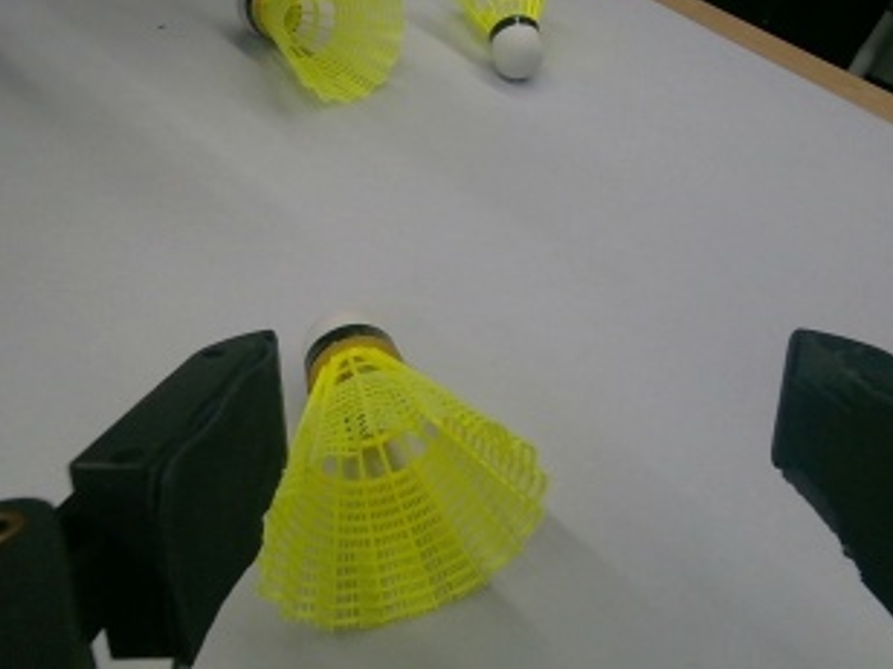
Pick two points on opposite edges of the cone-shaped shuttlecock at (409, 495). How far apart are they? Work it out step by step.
Real size ≈ 6.2 cm
Opposite edges: (375, 627), (438, 386)
Size in the image = √((438 − 375)² + (627 − 386)²) = 249 px
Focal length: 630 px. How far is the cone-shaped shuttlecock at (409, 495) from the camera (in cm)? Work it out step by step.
Depth = focal length × real size ÷ size in the image = 630 × 6.2 ÷ 249 = 15.7 cm
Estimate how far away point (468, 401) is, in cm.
19.8
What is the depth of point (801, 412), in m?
0.087
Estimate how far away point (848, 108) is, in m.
0.376
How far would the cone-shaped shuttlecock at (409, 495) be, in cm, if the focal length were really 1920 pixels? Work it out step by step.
Depth = focal length × real size ÷ size in the image = 1920 × 6.2 ÷ 249 = 47.8 cm
